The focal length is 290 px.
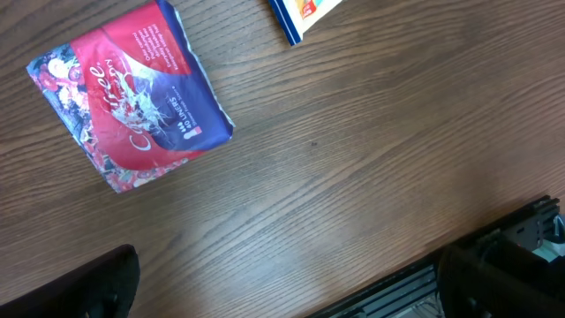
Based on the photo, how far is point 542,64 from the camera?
411mm

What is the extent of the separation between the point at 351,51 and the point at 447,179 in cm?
24.1

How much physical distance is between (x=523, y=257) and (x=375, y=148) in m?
0.246

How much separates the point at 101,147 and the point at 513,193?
58.0 centimetres

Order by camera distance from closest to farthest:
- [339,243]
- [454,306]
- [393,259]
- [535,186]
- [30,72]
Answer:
[454,306], [30,72], [339,243], [393,259], [535,186]

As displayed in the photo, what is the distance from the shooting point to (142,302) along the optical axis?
0.348 m

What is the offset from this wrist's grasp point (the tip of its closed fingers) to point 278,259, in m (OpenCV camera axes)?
(-0.006, 0.099, 0.287)

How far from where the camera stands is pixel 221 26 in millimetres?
292

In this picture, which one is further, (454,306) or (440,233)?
(440,233)

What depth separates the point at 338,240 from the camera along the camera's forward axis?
399 millimetres

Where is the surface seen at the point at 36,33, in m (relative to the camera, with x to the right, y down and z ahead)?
(-0.222, -0.114, 0.255)

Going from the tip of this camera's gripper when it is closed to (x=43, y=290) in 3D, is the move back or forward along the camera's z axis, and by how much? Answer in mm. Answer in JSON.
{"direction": "back", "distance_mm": 29}

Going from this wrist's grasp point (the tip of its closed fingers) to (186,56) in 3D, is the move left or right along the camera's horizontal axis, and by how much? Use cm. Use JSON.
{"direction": "left", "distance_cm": 8.1}

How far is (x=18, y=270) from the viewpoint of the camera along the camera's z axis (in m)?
0.302

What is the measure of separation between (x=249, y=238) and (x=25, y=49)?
0.295 meters

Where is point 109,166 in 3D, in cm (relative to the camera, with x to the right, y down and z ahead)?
(-15.2, 0.6, 24.9)

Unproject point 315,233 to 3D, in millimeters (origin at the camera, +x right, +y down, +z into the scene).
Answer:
(43, 99, 387)

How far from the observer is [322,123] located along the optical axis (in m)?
0.348

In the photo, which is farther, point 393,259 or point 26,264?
point 393,259

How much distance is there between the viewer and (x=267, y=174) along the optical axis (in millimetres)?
347

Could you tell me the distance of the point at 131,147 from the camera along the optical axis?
0.810ft

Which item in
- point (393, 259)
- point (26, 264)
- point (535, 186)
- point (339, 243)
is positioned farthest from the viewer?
point (535, 186)

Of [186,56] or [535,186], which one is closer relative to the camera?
[186,56]

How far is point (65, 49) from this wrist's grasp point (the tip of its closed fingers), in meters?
0.240

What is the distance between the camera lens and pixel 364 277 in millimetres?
430

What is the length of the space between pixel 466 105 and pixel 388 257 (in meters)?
0.245

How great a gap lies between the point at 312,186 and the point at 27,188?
0.304 meters
